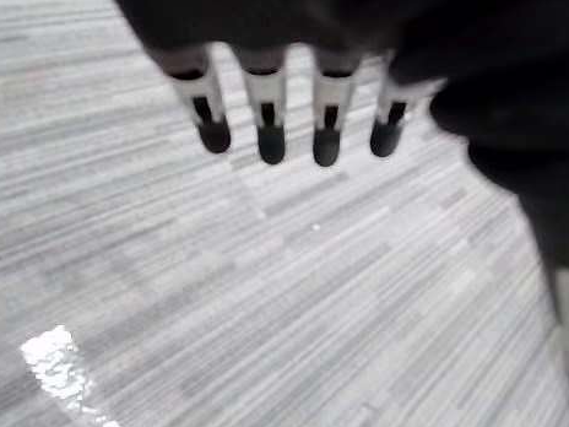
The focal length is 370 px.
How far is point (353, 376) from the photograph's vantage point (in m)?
0.544

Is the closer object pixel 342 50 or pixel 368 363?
pixel 342 50

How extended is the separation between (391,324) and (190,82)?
0.594m

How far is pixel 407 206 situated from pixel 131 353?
565 mm

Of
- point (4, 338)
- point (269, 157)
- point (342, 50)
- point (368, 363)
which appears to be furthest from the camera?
point (368, 363)

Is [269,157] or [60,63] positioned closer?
[269,157]

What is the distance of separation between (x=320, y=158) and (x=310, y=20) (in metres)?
0.097

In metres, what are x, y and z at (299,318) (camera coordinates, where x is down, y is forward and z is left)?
(0.161, 0.555, -0.024)

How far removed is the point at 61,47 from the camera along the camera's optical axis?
60.0 cm

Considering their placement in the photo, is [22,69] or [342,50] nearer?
[342,50]

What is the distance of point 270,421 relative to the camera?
0.474 metres

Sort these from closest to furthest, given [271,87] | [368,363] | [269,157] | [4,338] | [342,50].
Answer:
[342,50], [271,87], [269,157], [4,338], [368,363]

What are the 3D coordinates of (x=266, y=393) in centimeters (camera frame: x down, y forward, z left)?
(24.4, 48.8, 2.4)

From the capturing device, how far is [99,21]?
2.127 ft

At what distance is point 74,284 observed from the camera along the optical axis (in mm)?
465

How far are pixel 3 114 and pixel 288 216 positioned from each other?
16.11 inches

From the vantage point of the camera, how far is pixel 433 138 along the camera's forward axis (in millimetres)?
892

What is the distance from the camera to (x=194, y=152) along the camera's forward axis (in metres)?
0.611

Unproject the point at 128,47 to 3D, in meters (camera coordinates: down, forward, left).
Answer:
(-0.266, 0.648, 0.251)

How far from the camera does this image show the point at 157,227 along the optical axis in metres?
0.535

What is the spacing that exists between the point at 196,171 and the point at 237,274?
0.176 m

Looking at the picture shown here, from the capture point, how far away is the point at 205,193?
588 mm

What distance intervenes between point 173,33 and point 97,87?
23.57 inches
